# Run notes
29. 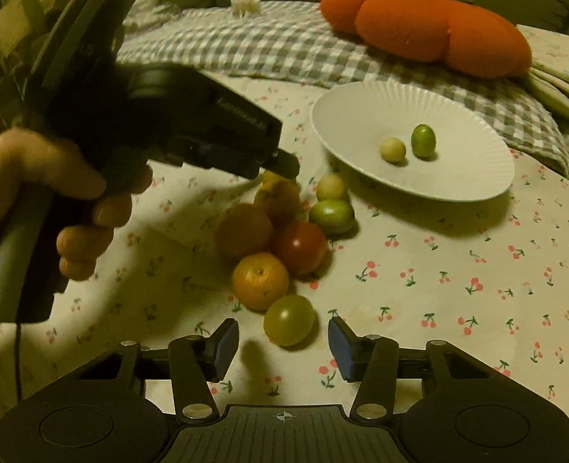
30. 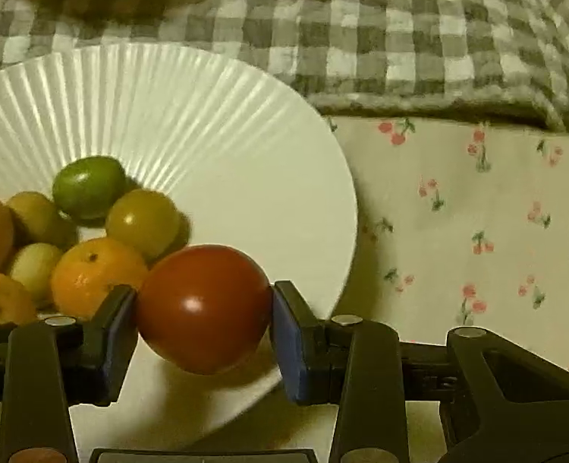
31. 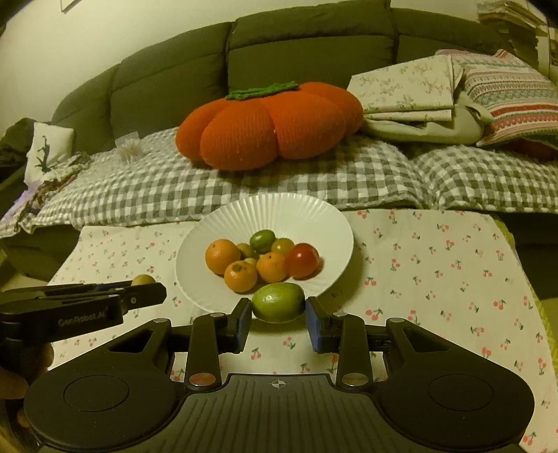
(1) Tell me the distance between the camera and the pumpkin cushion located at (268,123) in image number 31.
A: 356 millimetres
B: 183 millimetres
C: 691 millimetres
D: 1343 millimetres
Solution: A
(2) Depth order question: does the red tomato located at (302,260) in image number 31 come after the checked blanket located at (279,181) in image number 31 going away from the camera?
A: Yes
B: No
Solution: B
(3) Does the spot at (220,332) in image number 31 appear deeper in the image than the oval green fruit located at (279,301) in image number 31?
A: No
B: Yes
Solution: A
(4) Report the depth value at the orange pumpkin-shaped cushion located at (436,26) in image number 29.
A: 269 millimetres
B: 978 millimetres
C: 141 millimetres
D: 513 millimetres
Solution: A
